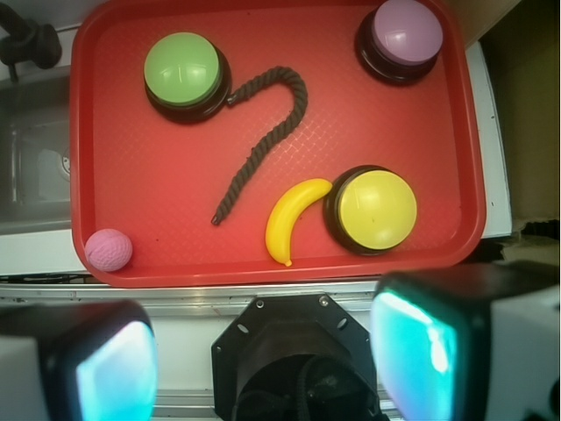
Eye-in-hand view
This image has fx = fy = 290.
The true width of the pink ball located at (108, 249) is 40 mm.
The camera sees the pink-topped button located at (404, 37) at a depth of 266 mm.
The distance from the camera to the yellow button located at (375, 209) is 254 mm.
The vector from the yellow button located at (375, 209) to the red tray located at (131, 166) has a length of 237 mm.
